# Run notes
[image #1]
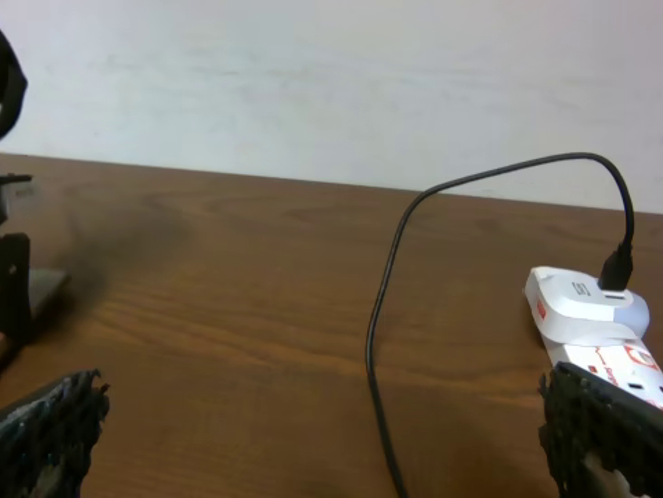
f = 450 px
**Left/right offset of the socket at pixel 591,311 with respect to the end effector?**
Right: 194 mm.

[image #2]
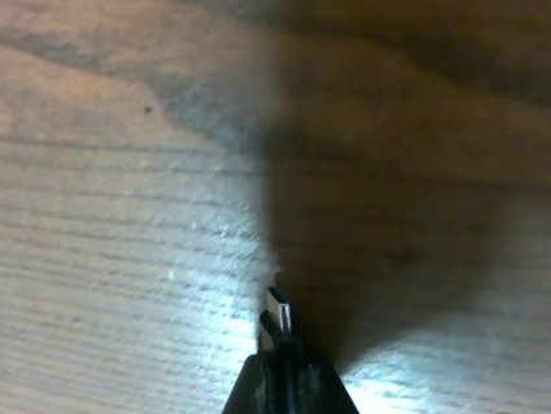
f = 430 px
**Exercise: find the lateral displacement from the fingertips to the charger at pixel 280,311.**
Right: 1 mm.

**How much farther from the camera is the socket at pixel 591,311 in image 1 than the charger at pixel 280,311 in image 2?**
219 mm.

